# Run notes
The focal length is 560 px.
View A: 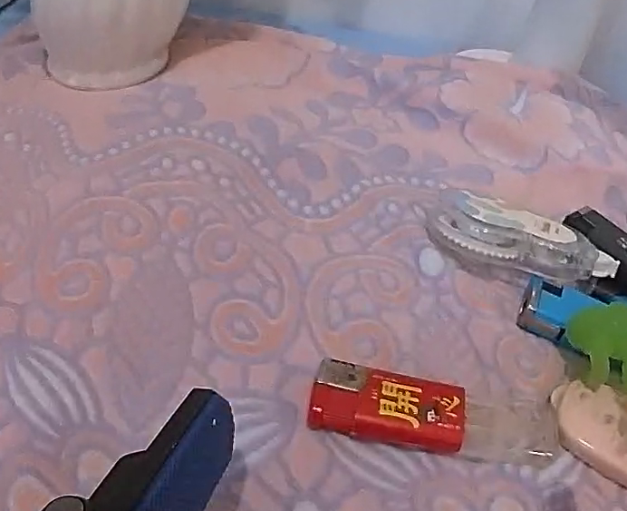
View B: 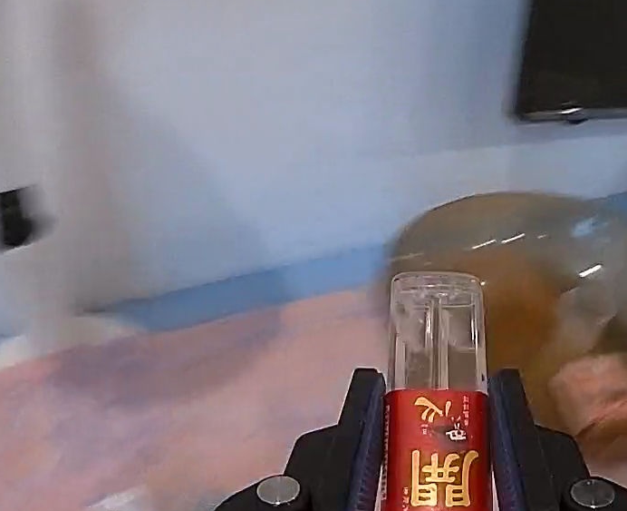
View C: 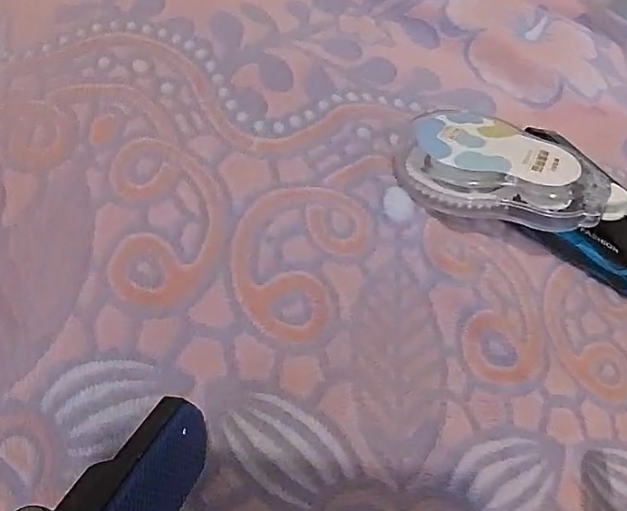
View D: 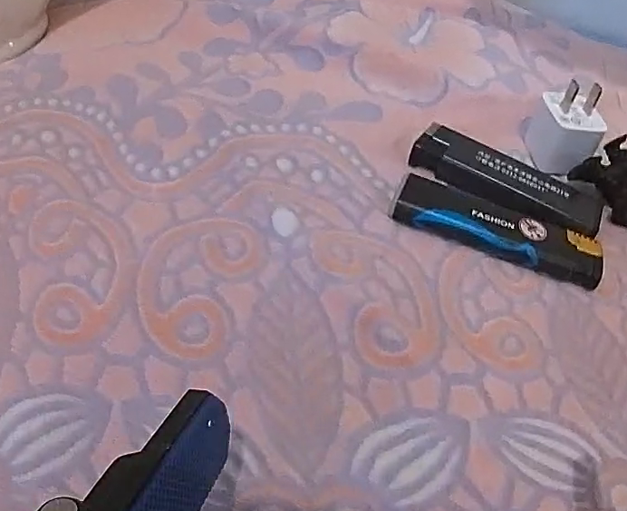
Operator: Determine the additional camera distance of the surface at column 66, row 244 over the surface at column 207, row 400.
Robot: 6.0 cm
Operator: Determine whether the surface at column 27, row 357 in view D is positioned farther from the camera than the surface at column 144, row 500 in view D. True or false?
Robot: true
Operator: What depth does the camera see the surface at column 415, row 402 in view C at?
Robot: 13.3 cm
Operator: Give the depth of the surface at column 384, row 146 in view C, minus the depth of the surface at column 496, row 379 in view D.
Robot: 3.4 cm
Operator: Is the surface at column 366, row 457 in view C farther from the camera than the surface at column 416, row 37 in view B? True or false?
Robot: false
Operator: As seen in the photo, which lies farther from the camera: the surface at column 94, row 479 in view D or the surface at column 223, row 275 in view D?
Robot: the surface at column 223, row 275 in view D
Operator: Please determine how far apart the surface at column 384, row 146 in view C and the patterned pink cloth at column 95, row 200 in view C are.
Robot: 9.8 cm
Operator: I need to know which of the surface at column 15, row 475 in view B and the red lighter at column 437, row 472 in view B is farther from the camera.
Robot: the surface at column 15, row 475 in view B
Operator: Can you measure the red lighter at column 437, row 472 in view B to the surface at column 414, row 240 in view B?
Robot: 29.6 cm
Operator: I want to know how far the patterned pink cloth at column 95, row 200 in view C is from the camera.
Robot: 14.9 cm
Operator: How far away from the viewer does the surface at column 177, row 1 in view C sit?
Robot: 21.5 cm
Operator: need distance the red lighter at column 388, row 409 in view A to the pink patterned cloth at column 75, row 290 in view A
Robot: 10.7 cm
